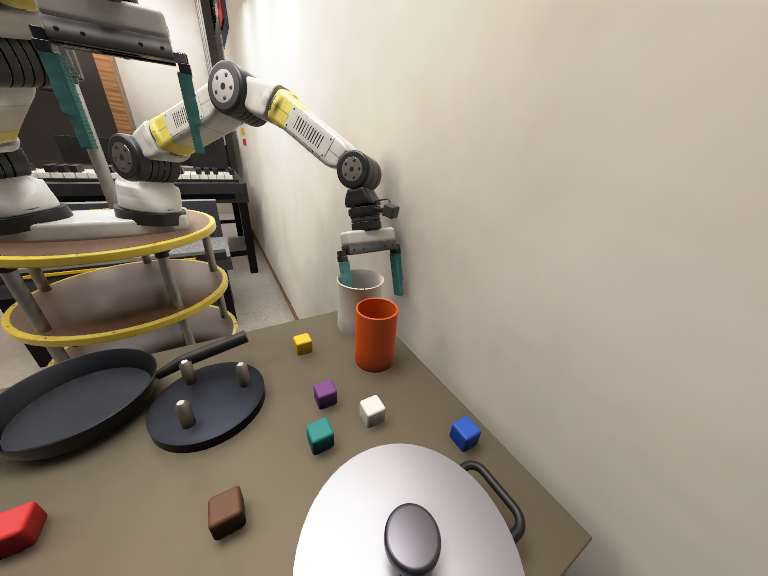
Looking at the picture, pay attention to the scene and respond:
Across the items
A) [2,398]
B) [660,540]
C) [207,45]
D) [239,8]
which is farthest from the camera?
[207,45]

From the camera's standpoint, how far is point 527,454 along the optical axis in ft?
1.352

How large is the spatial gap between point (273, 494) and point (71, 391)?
0.372 metres

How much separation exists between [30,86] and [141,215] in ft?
1.112

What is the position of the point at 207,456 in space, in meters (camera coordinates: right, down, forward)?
(-0.225, 0.215, 0.346)

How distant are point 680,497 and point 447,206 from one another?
1.430ft

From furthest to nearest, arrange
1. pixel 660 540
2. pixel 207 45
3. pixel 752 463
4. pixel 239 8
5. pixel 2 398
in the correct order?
1. pixel 207 45
2. pixel 239 8
3. pixel 2 398
4. pixel 660 540
5. pixel 752 463

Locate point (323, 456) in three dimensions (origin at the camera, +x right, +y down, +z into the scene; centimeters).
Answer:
(-7.9, 22.0, 35.5)

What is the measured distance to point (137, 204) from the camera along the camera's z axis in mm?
757

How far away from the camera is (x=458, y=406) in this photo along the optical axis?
0.438 metres

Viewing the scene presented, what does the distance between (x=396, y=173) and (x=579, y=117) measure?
349 mm

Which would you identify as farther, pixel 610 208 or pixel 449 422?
pixel 449 422

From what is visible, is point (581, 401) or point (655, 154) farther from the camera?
point (581, 401)

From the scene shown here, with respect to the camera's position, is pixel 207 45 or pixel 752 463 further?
pixel 207 45

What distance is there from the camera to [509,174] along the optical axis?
0.356m

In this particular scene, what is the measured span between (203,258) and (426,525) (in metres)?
1.813

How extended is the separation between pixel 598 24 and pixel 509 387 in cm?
43.3

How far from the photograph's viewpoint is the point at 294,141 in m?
1.188

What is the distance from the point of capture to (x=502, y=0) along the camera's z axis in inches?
12.75

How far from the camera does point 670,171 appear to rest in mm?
231

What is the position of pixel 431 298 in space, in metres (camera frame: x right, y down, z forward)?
(0.096, 0.021, 0.547)

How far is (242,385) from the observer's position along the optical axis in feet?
1.372

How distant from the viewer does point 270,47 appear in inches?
49.17
